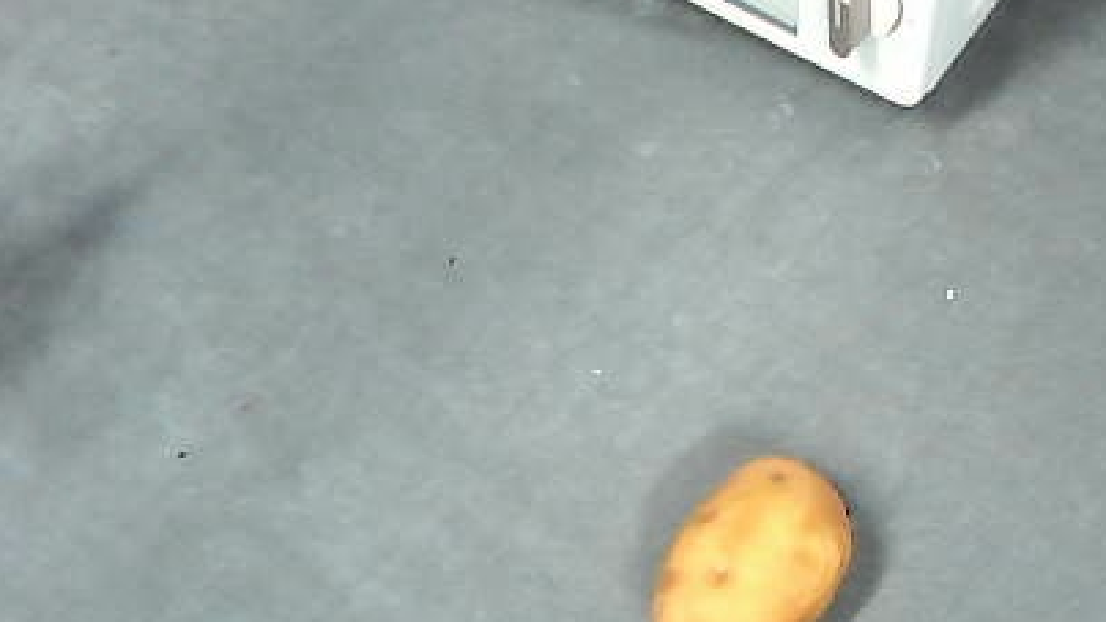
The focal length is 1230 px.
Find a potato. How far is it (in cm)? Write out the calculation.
Pixel: (754, 568)
Endpoints: (685, 523), (817, 617)
Size in the image = √((817 - 685)² + (617 - 523)²) = 162 px
Real size ≈ 5.9 cm
Depth = focal length · real size / size in the image = 1230 · 5.9 / 162 = 44.8 cm
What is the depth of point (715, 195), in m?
0.57
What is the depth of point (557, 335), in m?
0.54
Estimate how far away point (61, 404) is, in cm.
53.8
